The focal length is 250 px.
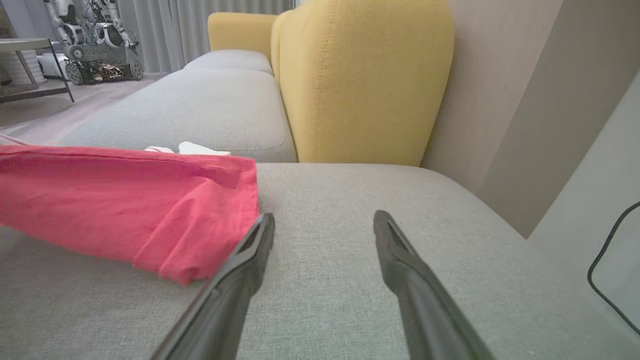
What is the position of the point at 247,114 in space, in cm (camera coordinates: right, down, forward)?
(-20.8, -24.3, 69.9)

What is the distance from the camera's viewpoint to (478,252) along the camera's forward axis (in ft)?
0.95

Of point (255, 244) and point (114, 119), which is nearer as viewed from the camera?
point (255, 244)

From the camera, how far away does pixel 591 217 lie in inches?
19.53

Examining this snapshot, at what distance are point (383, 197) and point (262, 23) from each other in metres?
2.66

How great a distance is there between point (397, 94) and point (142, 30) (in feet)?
12.39

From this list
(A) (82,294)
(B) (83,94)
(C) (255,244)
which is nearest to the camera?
(C) (255,244)

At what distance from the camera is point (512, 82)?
1.350ft

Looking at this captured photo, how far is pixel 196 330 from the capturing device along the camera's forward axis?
0.06 meters

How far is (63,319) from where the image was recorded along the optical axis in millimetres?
180

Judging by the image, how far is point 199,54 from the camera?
3.13 metres

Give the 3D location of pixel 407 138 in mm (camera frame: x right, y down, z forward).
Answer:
(202, -142, 565)

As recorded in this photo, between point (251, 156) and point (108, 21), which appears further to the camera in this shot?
point (108, 21)

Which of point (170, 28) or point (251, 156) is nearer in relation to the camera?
point (251, 156)

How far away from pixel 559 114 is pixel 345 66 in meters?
0.40

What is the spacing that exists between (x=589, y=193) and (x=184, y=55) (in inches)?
155.44

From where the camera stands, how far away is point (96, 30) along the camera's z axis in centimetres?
245.5

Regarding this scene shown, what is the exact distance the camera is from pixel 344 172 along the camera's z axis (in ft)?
1.43

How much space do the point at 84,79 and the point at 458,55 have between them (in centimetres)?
342.6

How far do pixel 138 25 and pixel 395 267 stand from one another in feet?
13.45

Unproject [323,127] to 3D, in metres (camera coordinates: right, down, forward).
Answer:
(0.008, -0.158, 0.533)

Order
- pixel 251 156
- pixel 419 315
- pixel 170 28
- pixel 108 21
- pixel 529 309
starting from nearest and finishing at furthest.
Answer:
1. pixel 419 315
2. pixel 529 309
3. pixel 251 156
4. pixel 108 21
5. pixel 170 28

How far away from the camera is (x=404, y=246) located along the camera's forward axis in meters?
0.09
